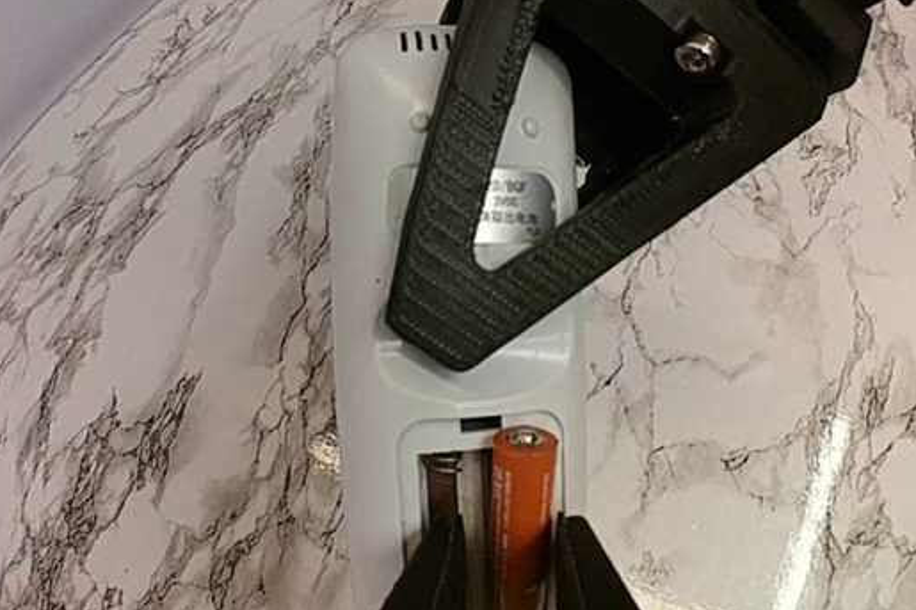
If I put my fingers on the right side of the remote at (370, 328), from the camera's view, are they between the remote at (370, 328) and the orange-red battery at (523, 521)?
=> yes
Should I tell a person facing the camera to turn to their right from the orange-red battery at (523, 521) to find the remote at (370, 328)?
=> yes
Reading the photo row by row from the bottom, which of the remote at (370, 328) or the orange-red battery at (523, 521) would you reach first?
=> the orange-red battery
